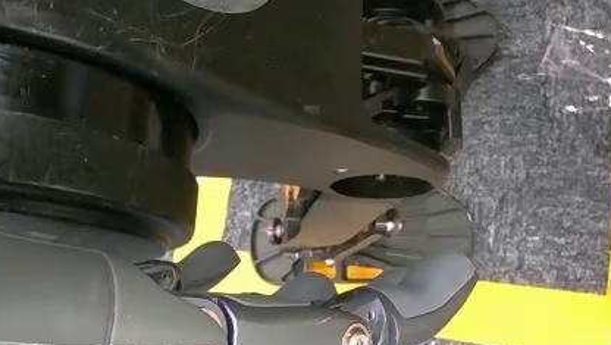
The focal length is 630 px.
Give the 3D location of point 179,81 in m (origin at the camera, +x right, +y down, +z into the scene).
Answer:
(-0.038, -0.027, 0.189)

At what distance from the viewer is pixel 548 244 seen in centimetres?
69.4

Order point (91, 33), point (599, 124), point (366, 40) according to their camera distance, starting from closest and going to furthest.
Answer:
point (91, 33) → point (366, 40) → point (599, 124)

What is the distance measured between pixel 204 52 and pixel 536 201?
596 millimetres

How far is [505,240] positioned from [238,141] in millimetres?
543

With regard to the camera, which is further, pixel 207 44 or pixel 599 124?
pixel 599 124

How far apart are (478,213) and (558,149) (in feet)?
0.379

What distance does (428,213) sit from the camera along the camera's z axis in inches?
29.02

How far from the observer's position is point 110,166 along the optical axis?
0.170 m

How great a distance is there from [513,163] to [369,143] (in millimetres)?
522

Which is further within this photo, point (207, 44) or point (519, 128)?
point (519, 128)

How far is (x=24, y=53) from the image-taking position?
0.161 meters

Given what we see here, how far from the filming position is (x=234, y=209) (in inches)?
33.61

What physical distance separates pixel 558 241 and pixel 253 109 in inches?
22.51

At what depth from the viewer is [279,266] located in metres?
0.775

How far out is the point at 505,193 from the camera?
72.5cm

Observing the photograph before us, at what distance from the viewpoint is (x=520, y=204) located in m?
0.715

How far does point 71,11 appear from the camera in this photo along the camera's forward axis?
6.49 inches

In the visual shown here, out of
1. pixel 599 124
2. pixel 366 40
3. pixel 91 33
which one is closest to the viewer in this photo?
pixel 91 33

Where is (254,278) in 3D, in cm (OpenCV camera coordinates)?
(-6.4, 13.3, 79.5)

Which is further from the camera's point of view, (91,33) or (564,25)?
(564,25)

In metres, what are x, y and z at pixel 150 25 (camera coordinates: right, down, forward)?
(-0.044, -0.042, 0.180)

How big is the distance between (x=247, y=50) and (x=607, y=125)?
0.610m
